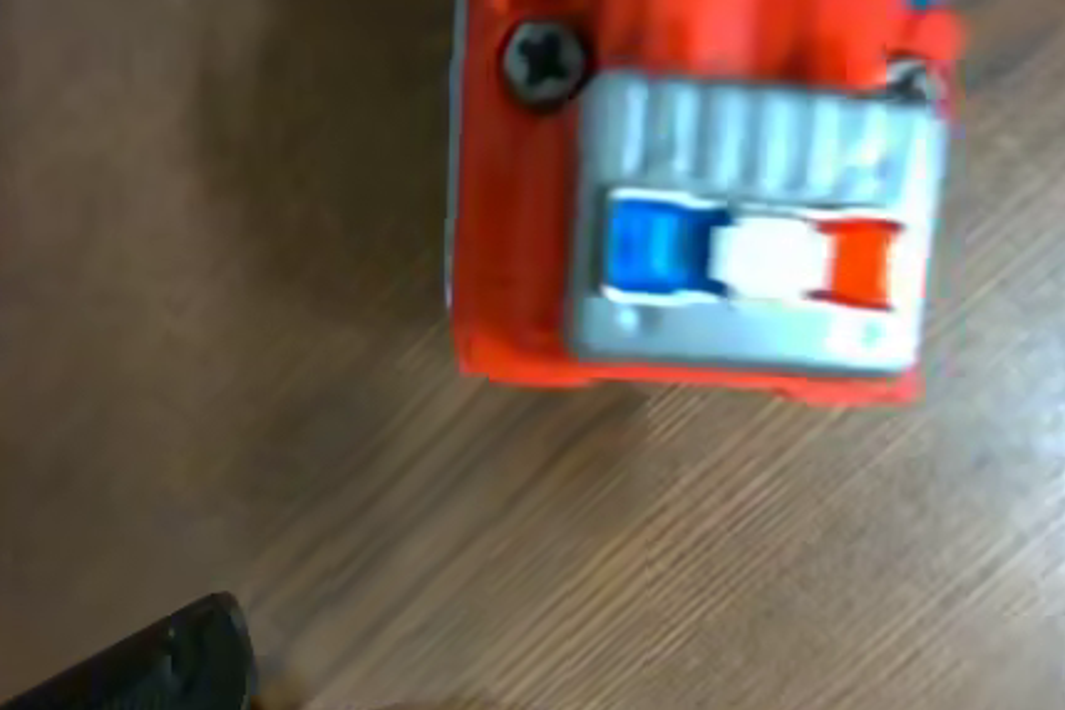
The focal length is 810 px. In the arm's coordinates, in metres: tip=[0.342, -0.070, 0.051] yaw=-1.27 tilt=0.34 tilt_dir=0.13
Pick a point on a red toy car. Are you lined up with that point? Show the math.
Red toy car: at (698, 175)
Where the gripper would land: (622, 495)
Error right in the image ≈ 0.003 m
Error up in the image ≈ 0.051 m
Image right, in the arm's axes = (cos(yaw), sin(yaw)) = (cos(-1.27), sin(-1.27)) = (0.296, -0.955)
Image up, in the arm's axes = (-sin(yaw), cos(yaw)) = (0.955, 0.296)
Move = error right * image right + error up * image up = 0.003 * (0.296, -0.955) + 0.051 * (0.955, 0.296) = (0.050, 0.012) m
New position = tip + move = (0.342, -0.070) + (0.050, 0.012) = (0.392, -0.058) m
Distance to move = sqrt(0.050^2 + 0.012^2) = 0.051 m
Lined up (within 0.02 m)? 0.051 >= 0.02, so no
